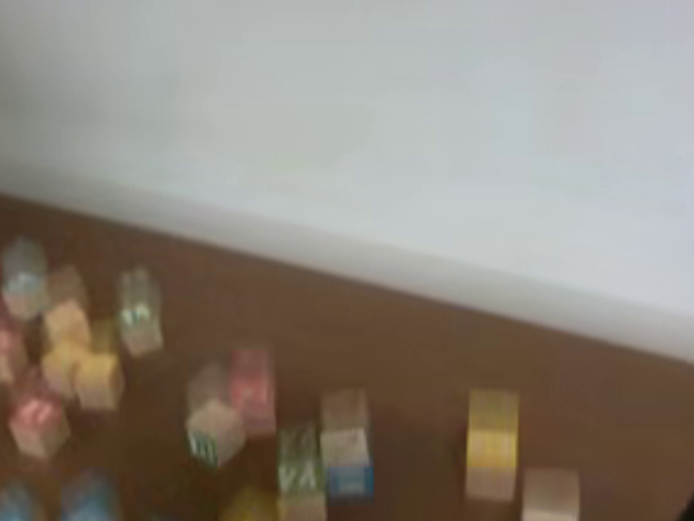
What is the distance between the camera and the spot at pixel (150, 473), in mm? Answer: Around 556 mm.
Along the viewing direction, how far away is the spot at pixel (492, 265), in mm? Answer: Around 674 mm.
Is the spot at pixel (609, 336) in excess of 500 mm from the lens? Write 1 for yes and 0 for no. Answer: 1
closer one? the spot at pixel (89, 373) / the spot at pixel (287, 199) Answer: The spot at pixel (89, 373).
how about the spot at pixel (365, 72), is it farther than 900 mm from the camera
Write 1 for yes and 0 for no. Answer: 0
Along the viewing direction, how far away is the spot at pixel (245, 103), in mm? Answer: Around 700 mm.
